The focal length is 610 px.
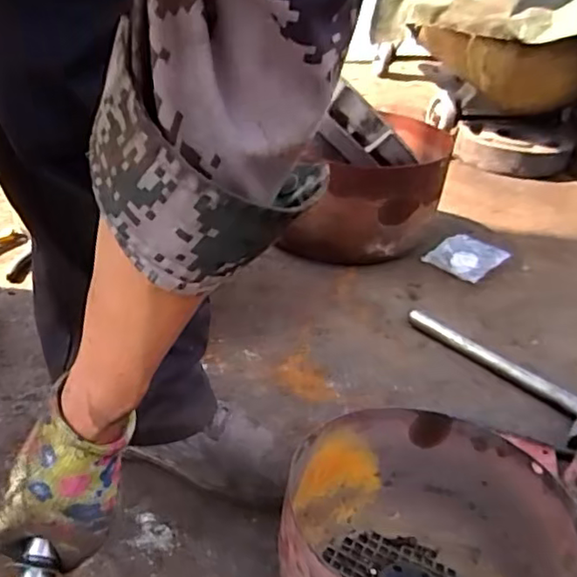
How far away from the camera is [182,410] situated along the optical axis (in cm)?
58.3

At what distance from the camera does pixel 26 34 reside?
37.5cm

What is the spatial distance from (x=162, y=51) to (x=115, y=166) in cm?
5.6

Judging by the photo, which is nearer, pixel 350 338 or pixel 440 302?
pixel 350 338

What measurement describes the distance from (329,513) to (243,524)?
0.082 meters

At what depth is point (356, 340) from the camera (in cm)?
86.5

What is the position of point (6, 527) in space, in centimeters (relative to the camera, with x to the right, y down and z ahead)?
(-18.5, 15.7, 35.9)

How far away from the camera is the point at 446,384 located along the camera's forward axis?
80.6 centimetres

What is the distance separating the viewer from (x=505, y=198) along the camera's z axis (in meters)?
1.416

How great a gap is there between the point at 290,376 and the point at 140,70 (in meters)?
0.533

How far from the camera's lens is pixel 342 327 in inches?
34.88

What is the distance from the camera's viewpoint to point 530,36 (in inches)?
54.05

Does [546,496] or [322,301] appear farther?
[322,301]

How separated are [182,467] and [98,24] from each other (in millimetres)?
392

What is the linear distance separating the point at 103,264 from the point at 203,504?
33.5 cm

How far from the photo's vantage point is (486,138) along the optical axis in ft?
5.169

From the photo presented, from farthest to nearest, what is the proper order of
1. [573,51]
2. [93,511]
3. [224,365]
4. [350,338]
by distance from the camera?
[573,51]
[350,338]
[224,365]
[93,511]

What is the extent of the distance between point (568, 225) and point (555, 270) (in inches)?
7.37

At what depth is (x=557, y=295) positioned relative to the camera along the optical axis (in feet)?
3.483

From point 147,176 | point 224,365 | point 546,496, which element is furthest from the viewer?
point 224,365

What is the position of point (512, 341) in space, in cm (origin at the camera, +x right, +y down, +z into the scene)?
(30.5, 8.1, 92.3)

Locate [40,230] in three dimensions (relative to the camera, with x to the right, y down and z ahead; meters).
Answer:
(-0.200, -0.047, 0.470)

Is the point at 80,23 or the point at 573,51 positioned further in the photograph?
the point at 573,51
